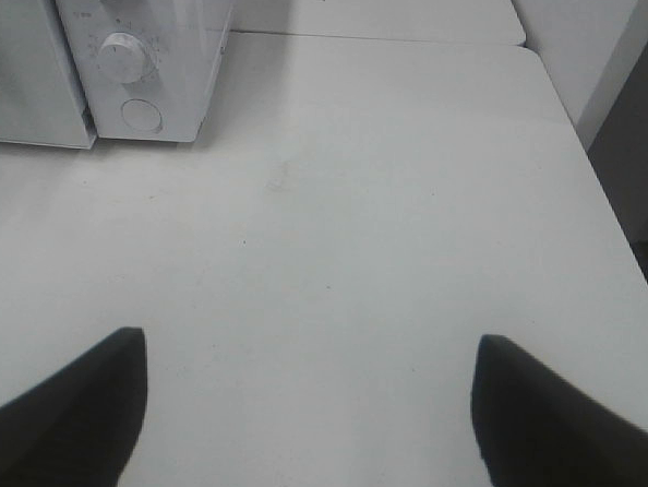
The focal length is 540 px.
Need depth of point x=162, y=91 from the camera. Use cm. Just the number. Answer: 47.4
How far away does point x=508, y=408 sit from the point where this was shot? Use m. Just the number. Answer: 0.103
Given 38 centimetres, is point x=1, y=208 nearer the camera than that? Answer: no
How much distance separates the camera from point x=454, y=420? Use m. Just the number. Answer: 0.364
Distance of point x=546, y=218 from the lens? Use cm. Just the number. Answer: 48.7
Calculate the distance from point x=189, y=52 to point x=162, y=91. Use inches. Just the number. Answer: 1.6
